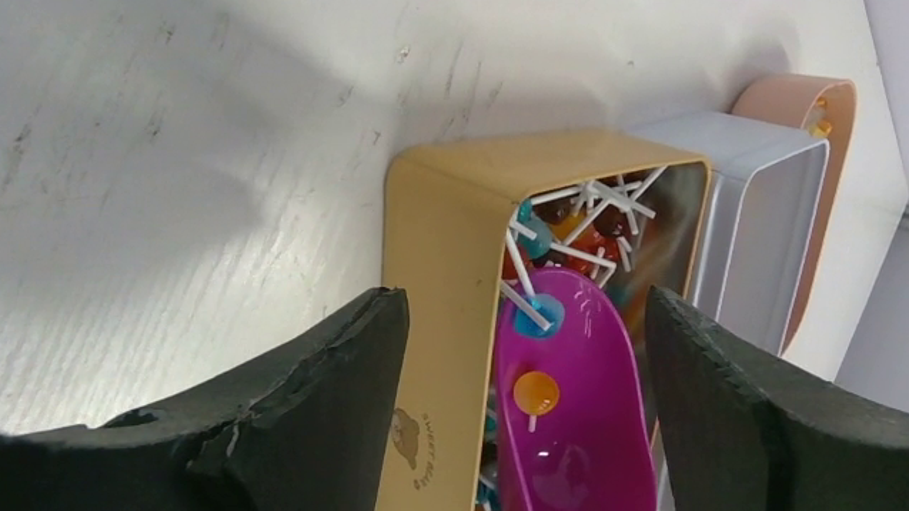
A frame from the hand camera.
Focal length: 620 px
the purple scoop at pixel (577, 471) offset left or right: 1.9 centimeters right
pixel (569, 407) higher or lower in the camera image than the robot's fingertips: lower
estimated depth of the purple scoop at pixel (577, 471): 23.1 centimeters
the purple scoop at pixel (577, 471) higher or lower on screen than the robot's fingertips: lower
